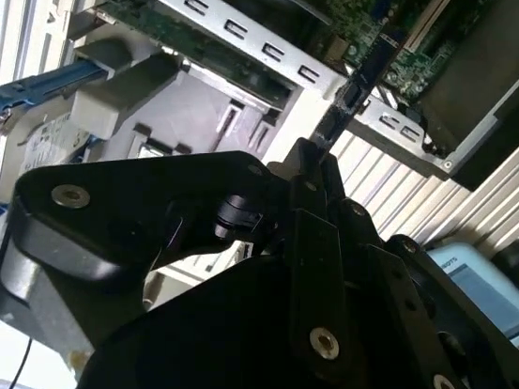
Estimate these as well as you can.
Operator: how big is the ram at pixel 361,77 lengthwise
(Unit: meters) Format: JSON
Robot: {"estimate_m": 0.054}
